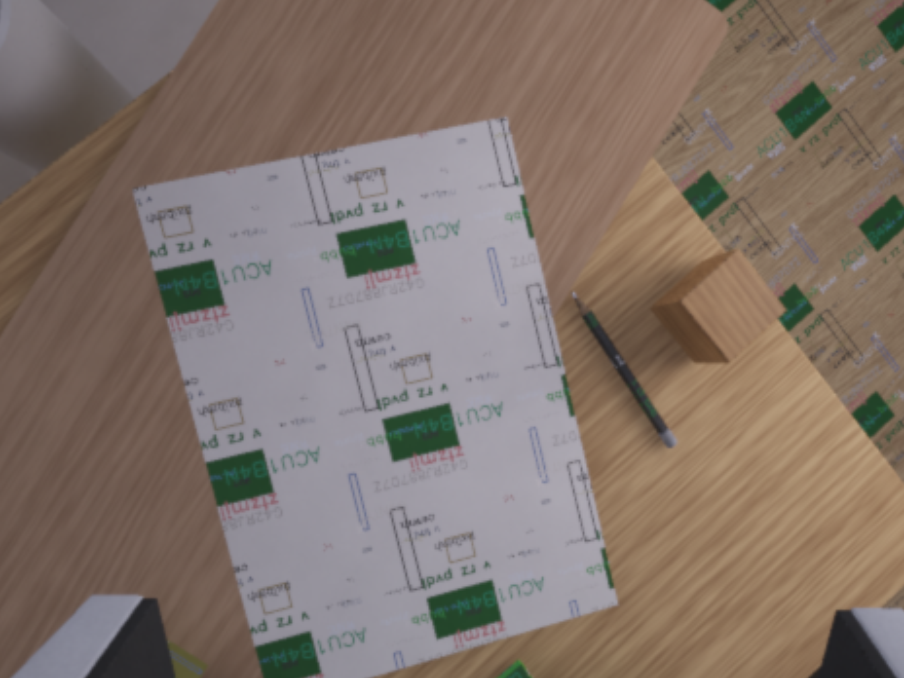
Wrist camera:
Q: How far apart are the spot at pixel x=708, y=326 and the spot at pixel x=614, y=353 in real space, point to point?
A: 2.2 inches
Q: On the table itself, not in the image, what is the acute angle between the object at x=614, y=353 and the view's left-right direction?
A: 55°
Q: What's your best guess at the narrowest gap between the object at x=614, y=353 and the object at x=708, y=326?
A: 1.2 inches
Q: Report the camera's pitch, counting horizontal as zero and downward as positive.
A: 85°
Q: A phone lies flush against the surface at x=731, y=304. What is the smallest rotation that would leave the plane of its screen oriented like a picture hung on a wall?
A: 90°
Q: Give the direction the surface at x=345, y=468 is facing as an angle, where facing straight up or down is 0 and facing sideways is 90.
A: 0°
